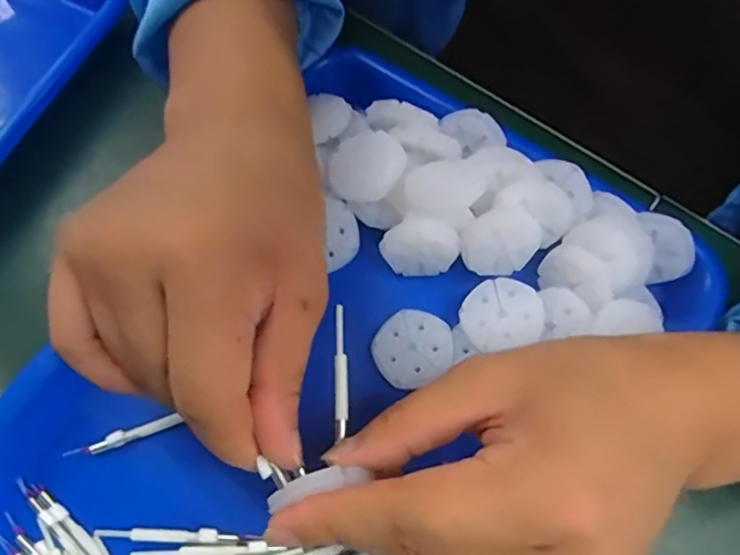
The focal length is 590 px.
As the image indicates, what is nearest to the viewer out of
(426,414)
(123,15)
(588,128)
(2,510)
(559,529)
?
(559,529)

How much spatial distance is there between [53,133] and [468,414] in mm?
281

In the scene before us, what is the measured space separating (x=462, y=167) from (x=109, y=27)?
21.7cm

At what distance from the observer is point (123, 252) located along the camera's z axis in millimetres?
180

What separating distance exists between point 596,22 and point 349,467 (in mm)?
297

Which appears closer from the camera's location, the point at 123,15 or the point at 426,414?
the point at 426,414

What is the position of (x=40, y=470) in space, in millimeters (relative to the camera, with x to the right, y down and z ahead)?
(-151, 89, 265)

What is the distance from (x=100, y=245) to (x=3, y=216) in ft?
0.61

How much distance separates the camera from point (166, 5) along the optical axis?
0.865 ft

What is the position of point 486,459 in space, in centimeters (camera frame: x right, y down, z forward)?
(3.4, 5.3, 17.4)

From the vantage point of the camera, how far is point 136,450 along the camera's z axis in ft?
0.90

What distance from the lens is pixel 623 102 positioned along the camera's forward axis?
367mm

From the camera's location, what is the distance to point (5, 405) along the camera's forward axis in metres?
0.26

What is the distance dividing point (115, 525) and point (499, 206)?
229 millimetres

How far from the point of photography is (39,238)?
0.34 m

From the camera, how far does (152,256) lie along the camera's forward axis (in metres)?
0.17

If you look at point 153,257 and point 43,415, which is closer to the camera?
point 153,257

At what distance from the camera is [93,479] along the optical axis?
0.878ft

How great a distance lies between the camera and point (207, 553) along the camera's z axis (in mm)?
257

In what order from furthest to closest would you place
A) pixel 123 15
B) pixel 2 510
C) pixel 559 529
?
pixel 123 15 → pixel 2 510 → pixel 559 529

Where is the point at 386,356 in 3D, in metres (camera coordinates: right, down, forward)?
(0.008, 0.038, 0.288)

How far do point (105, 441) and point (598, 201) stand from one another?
0.26 metres

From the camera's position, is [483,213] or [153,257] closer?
[153,257]
